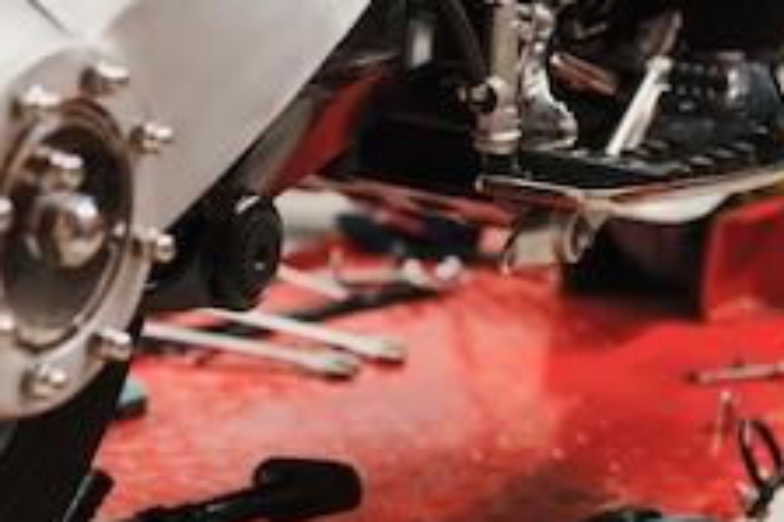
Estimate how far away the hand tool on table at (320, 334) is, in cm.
253.5
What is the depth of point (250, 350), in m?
2.447
